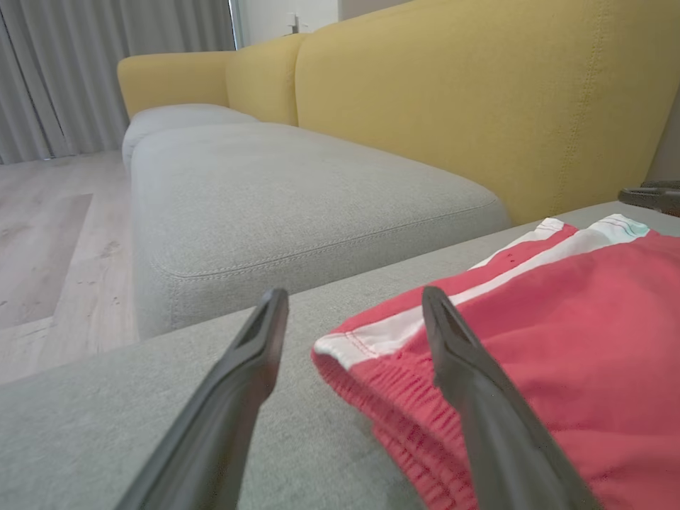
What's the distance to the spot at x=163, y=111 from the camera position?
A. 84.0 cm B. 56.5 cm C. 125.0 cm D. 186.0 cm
D
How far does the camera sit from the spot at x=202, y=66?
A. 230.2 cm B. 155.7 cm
A
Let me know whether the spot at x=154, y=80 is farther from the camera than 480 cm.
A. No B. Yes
A
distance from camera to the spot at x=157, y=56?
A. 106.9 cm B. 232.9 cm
B
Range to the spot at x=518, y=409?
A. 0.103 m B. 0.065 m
B
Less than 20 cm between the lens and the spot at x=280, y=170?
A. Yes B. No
B
